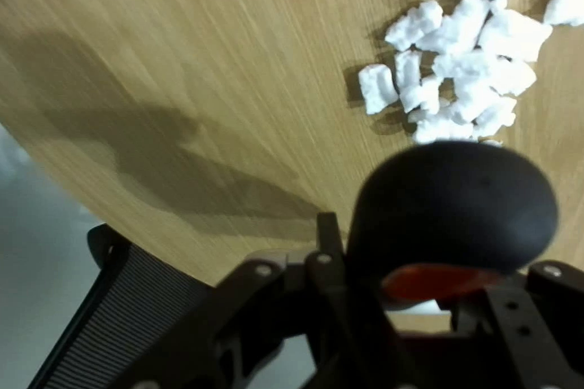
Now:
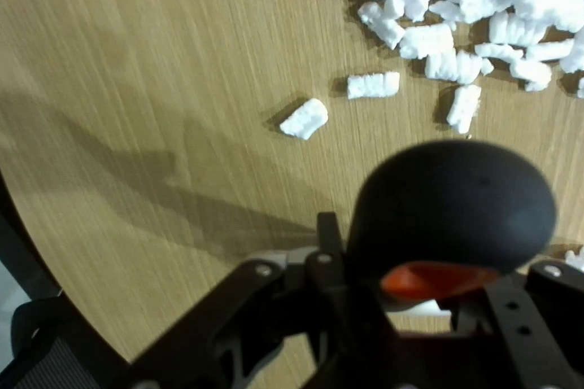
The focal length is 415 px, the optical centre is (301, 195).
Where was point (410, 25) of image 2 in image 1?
out of view
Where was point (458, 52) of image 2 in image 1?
out of view
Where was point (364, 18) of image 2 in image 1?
out of view
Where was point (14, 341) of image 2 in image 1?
[94, 259]
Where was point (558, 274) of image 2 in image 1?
on the gripper
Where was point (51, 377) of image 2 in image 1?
[134, 285]
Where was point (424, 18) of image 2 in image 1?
out of view
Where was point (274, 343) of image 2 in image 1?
on the gripper
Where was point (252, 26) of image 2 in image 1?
out of view
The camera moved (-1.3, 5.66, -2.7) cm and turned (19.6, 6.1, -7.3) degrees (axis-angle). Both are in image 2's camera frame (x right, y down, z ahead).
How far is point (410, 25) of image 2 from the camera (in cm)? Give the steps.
Match in image 1: out of view, so can't triangulate
Depth ≈ 24.6 cm
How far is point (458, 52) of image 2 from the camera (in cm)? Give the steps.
Match in image 1: out of view, so can't triangulate
Depth ≈ 24.9 cm
